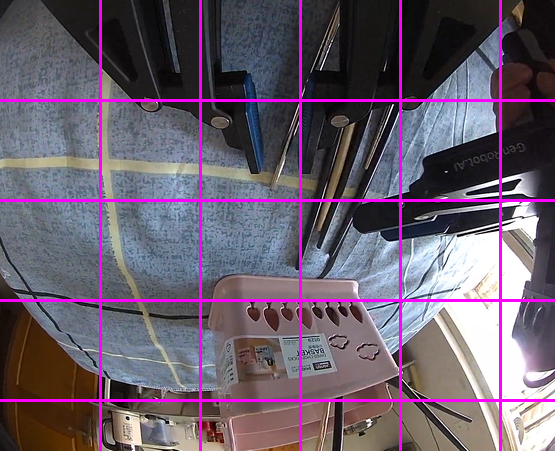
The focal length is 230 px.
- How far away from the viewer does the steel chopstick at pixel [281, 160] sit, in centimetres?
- around 12.9 cm
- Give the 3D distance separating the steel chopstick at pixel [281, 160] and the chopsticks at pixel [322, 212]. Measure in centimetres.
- around 4.8 cm
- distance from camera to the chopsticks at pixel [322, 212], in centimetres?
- around 15.6 cm
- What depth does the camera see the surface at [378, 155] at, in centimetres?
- around 13.9 cm
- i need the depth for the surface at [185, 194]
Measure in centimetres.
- around 13.0 cm
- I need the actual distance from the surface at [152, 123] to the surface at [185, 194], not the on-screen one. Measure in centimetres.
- around 4.7 cm
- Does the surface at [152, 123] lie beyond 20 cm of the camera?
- no
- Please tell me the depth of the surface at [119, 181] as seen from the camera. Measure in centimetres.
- around 11.2 cm
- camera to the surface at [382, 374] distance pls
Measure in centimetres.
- around 14.1 cm
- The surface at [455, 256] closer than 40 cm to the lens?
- yes
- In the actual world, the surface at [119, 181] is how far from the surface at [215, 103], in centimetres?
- around 8.6 cm
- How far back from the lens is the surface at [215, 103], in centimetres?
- around 6.8 cm
